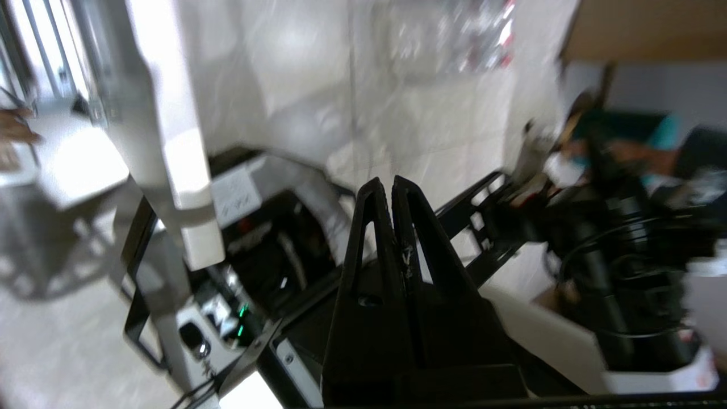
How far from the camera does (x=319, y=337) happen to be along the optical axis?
1.440 feet

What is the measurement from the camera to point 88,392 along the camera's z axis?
879 millimetres

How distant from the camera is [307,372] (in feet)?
1.50

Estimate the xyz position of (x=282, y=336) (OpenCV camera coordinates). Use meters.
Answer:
(-0.103, 0.160, 0.465)

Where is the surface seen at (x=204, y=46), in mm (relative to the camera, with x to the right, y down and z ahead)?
(-381, -390, 873)

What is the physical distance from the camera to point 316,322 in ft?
1.55

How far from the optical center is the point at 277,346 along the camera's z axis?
1.485ft

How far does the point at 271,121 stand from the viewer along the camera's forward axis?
1027 millimetres

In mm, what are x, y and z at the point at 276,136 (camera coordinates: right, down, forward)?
(-248, -212, 1051)

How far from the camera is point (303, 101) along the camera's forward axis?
3.493ft

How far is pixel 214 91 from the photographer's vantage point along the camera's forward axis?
91.6 cm

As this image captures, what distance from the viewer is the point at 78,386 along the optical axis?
862 mm
